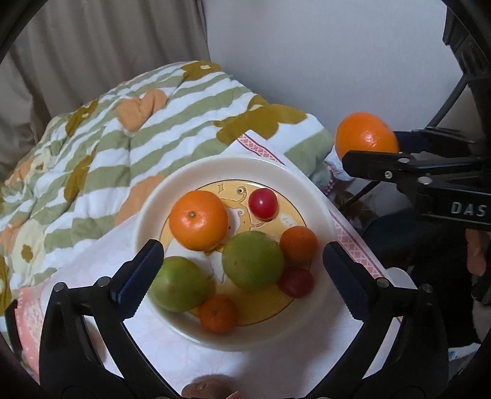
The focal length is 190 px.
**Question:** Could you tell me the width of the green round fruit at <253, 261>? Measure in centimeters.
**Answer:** 4.9 cm

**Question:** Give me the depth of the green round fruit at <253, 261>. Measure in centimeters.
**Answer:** 13.5 cm

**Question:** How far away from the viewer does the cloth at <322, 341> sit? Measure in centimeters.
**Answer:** 13.6 cm

